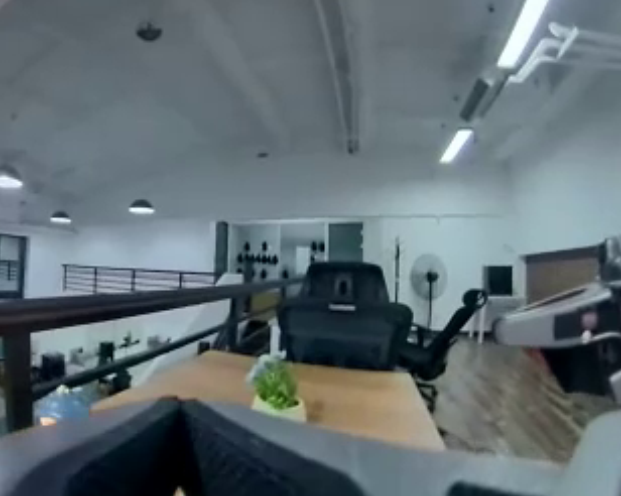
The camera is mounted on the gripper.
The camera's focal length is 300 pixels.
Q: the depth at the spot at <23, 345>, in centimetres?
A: 44.8 cm.
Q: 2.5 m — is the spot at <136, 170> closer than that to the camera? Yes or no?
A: No.
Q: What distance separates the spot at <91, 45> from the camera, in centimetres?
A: 221.2 cm.
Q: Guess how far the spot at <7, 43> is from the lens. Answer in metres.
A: 1.649 m.
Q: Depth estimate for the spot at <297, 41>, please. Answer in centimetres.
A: 303.1 cm.
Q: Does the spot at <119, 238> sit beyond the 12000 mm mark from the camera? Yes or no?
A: No.
